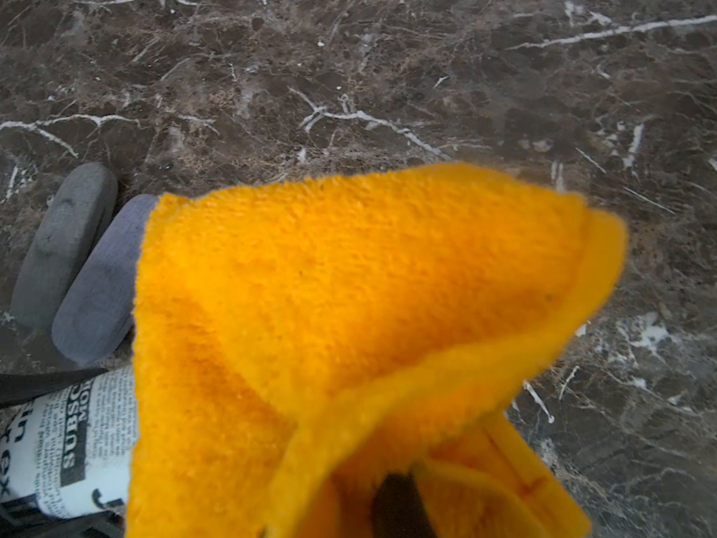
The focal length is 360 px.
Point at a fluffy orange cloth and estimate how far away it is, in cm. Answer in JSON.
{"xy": [354, 311], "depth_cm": 7.8}
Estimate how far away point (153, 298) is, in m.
0.10
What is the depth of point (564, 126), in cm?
31.8
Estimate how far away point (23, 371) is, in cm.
37.4
